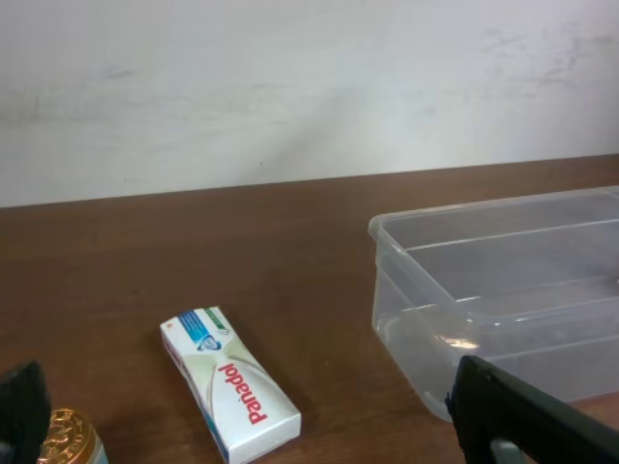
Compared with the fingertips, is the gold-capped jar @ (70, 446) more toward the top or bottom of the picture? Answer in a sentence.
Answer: The gold-capped jar @ (70, 446) is nearer the bottom of the picture than the fingertips.
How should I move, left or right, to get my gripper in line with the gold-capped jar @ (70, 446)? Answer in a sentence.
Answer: In this image, the gold-capped jar @ (70, 446) sits on the gripper's left.
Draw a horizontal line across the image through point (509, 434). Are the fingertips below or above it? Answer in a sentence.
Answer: In the image, the fingertips are above point (509, 434).
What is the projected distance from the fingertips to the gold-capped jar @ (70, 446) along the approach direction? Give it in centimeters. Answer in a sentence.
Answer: Only counting the approach direction, the gold-capped jar @ (70, 446) is forward of the fingertip plane by 7.0 cm.
